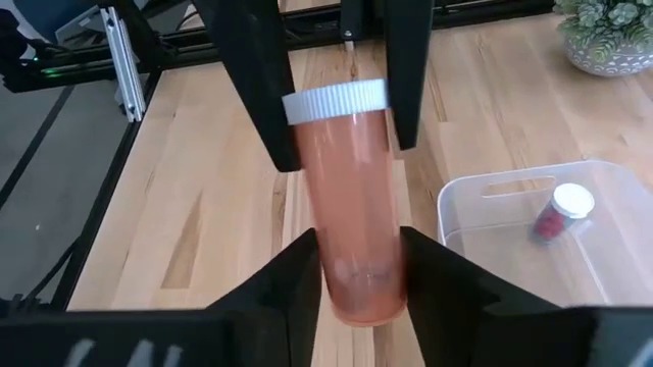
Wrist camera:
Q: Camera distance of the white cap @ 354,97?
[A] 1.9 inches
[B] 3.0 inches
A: B
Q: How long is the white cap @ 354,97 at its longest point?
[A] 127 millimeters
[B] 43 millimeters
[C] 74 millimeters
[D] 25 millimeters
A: D
